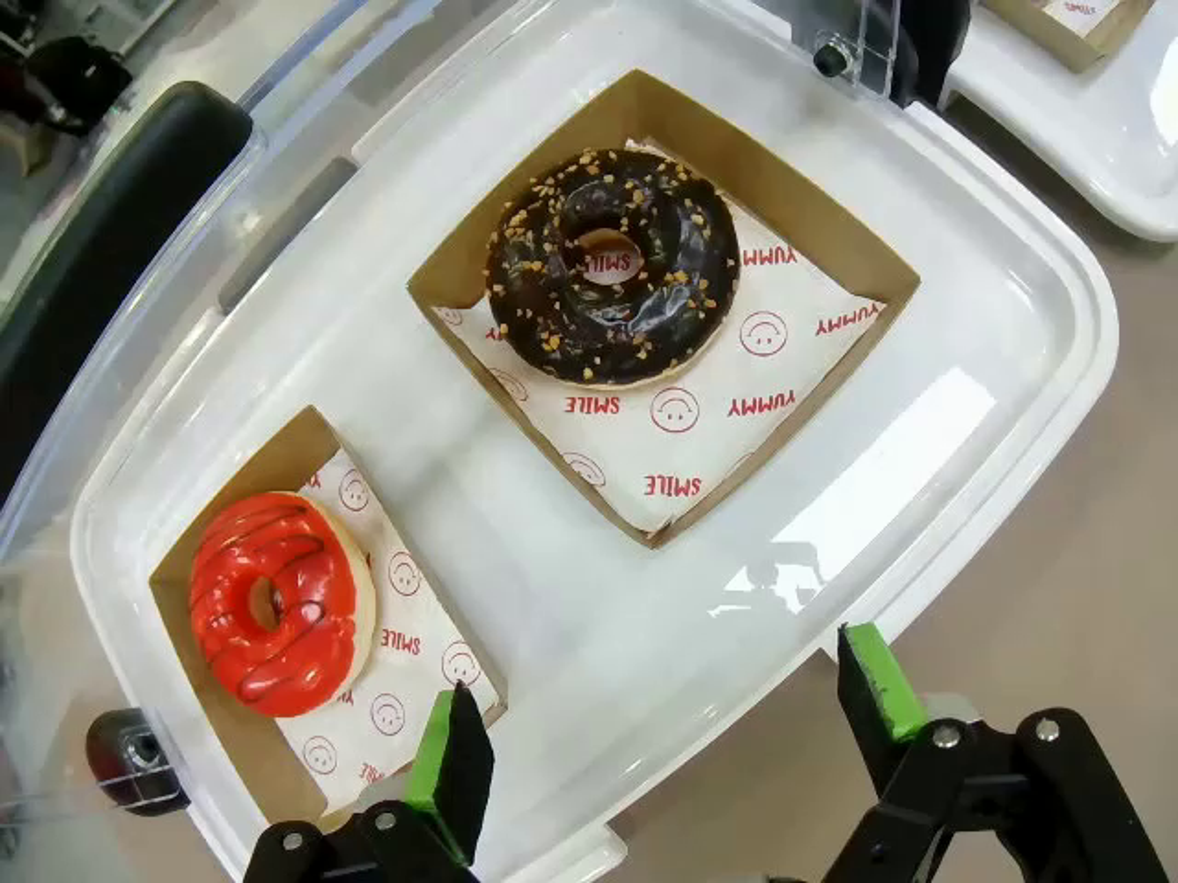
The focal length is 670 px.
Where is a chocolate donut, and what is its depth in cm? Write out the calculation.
Location: (586, 332)
Edge pixels: (486, 267), (739, 267)
Span in the image = 739 - 486 = 253 px
Actual span ≈ 9.0 cm
Depth = focal length × actual span / span in the image = 670 × 9.0 / 253 = 23.8 cm
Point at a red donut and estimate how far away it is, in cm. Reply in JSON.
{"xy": [284, 670], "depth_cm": 23.6}
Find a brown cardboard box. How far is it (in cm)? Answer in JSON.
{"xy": [639, 109], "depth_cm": 24.1}
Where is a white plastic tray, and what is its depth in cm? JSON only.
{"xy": [632, 652], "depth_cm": 23.5}
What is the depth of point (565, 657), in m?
0.24
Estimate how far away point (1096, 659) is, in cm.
20.0
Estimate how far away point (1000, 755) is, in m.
0.09
